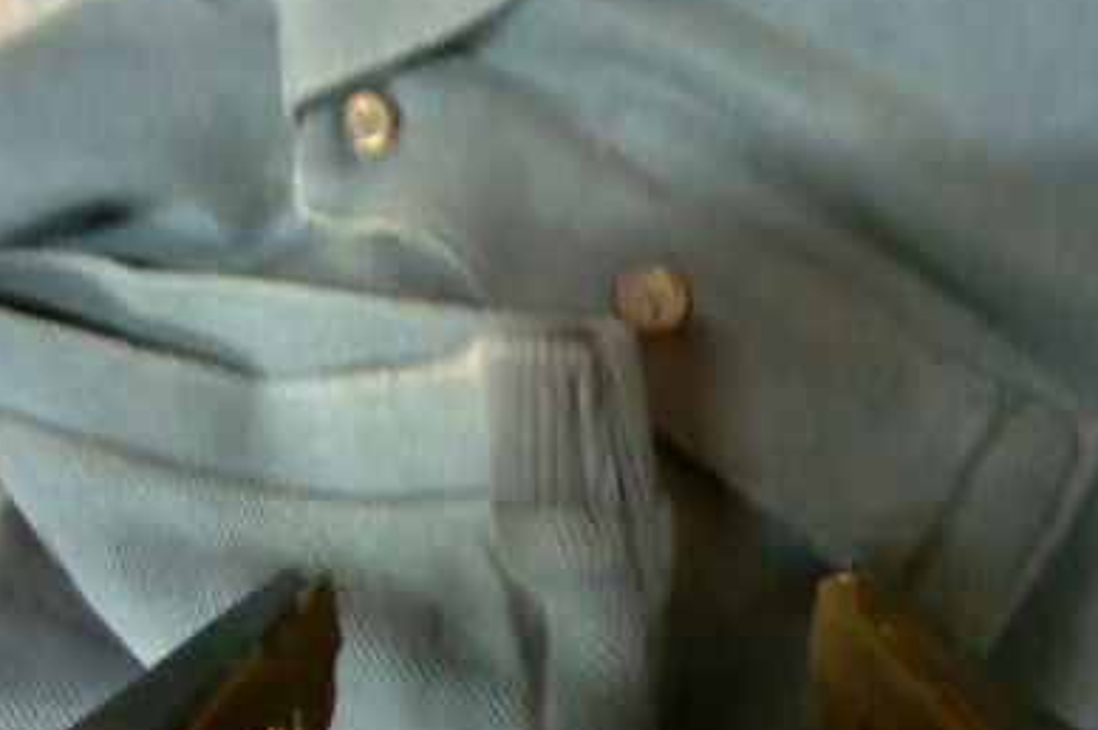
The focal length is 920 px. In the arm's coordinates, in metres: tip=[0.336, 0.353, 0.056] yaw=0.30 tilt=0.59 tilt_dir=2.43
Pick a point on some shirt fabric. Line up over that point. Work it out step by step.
Shirt fabric: at (980, 60)
Where the gripper would land: (662, 541)
Offset right in the image ≈ 0.044 m
Offset up in the image ≈ 0.072 m
Image right, in the arm's axes = (cos(yaw), sin(yaw)) = (cos(0.30), sin(0.30)) = (0.955, 0.296)
Image up, in the arm's axes = (-sin(yaw), cos(yaw)) = (-0.296, 0.955)
Move = offset right × image right + offset up × image up = 0.044 × (0.955, 0.296) + 0.072 × (-0.296, 0.955) = (0.021, 0.082) m
New position = tip + move = (0.336, 0.353) + (0.021, 0.082) = (0.357, 0.435) m
Length of the move = √(0.021² + 0.082²) = 0.085 m
Lined up to begin with (within 0.02 m)? 0.085 ≥ 0.02, so no
